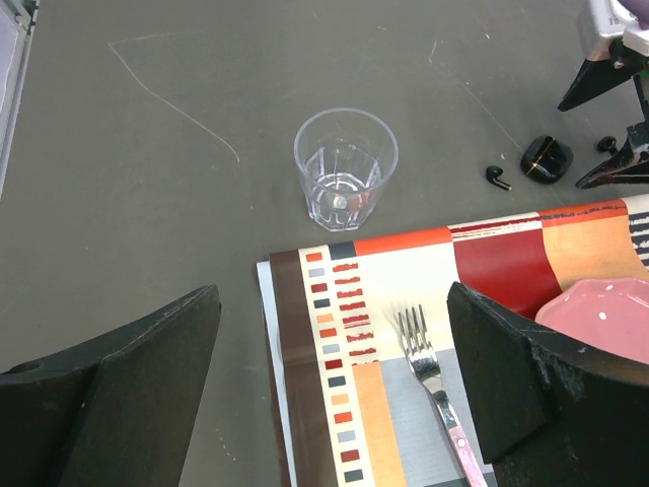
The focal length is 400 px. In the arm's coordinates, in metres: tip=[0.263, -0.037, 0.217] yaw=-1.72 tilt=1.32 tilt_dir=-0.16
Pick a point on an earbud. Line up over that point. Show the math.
Earbud: pixel (494, 171)
Going straight down, the gripper lands at: (324, 371)
Error right in the picture ≈ 0.174 m
Error up in the picture ≈ 0.197 m
Picture right, in the arm's axes = (cos(yaw), sin(yaw)) = (cos(-1.72), sin(-1.72)) = (-0.149, -0.989)
Picture up, in the arm's axes = (-sin(yaw), cos(yaw)) = (0.989, -0.149)
Move = error right × picture right + error up × picture up = 0.174 × (-0.149, -0.989) + 0.197 × (0.989, -0.149) = (0.169, -0.201) m
New position = tip + move = (0.263, -0.037) + (0.169, -0.201) = (0.432, -0.238) m
Distance to move = √(0.169² + (-0.201)²) = 0.263 m
Lined up before the move (within 0.02 m)? 0.263 ≥ 0.02, so no
